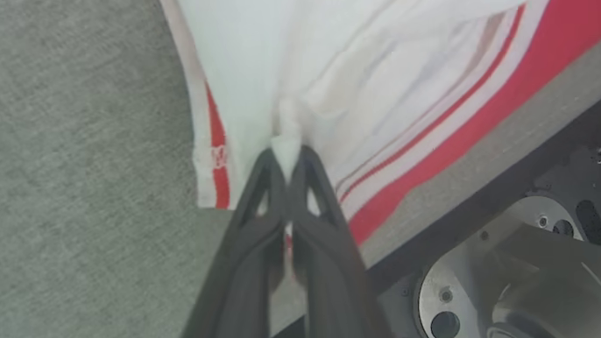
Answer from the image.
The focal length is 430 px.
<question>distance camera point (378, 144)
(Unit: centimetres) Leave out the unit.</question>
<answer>12.7</answer>
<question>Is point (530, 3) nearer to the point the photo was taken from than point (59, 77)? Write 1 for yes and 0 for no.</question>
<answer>0</answer>
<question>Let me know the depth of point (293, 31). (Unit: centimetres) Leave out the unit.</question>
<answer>11.2</answer>
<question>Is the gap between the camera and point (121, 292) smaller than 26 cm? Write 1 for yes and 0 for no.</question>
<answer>1</answer>
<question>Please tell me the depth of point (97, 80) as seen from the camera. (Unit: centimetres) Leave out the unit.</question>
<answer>11.0</answer>
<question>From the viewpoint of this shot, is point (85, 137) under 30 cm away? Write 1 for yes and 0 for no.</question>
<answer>1</answer>
